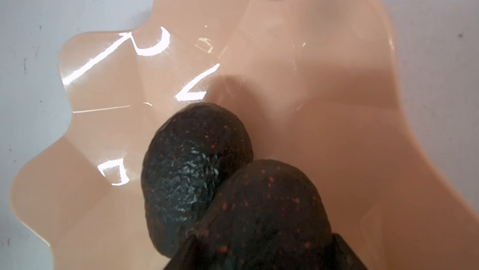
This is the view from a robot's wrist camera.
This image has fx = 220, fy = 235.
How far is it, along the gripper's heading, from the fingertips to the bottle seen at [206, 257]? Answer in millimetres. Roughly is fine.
Bottle not visible.

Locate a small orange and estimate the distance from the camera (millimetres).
No small orange visible.

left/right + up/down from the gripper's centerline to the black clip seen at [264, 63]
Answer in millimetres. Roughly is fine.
Not visible.

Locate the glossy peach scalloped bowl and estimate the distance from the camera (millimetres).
[299, 77], 127 millimeters

